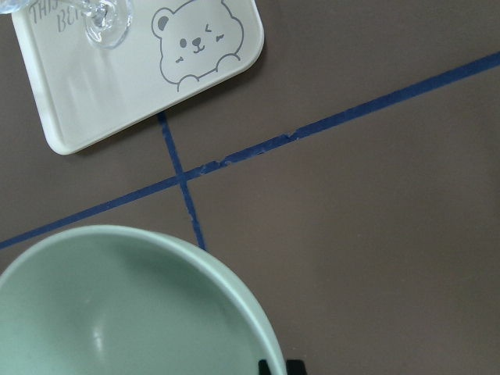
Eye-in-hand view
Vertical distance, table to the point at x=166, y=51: 0.0 centimeters
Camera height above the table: 33.4 centimeters
